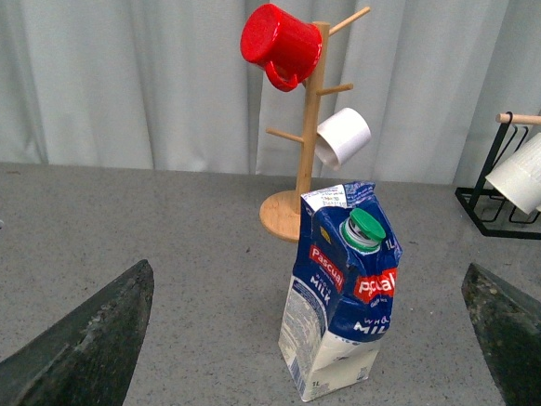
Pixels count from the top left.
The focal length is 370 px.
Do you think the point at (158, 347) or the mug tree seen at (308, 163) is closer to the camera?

The point at (158, 347)

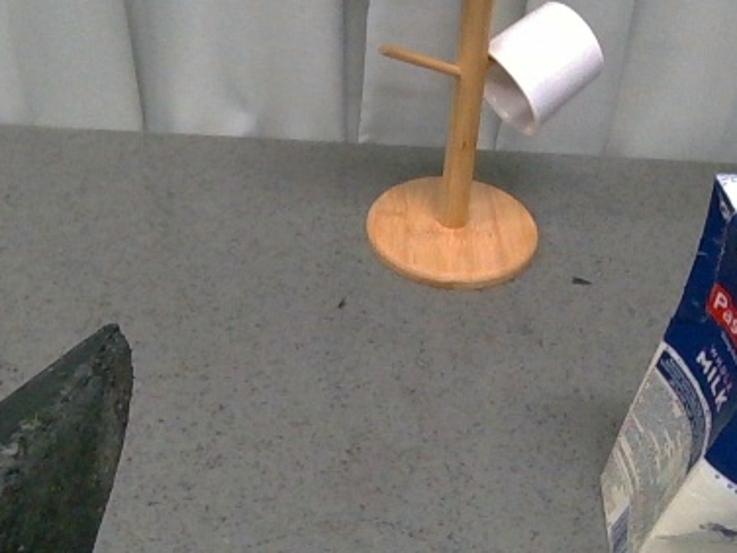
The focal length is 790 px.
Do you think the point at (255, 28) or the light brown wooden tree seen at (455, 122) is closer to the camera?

The light brown wooden tree seen at (455, 122)

